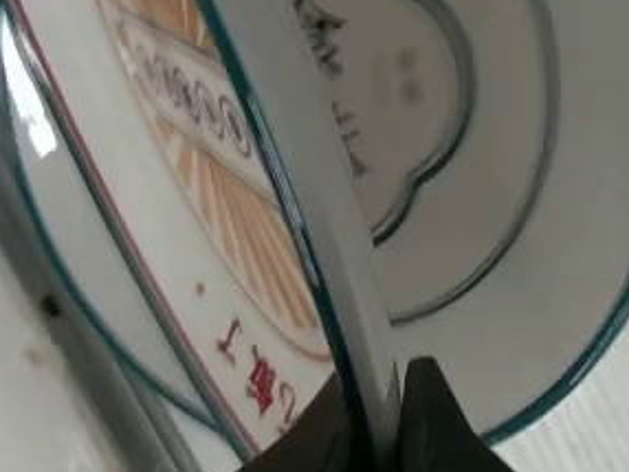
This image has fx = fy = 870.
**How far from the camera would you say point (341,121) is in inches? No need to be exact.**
9 inches

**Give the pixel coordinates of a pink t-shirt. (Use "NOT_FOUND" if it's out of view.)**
NOT_FOUND

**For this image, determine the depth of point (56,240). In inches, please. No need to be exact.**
12 inches

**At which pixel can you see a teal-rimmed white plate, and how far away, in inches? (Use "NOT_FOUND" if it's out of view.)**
(553,60), 8 inches

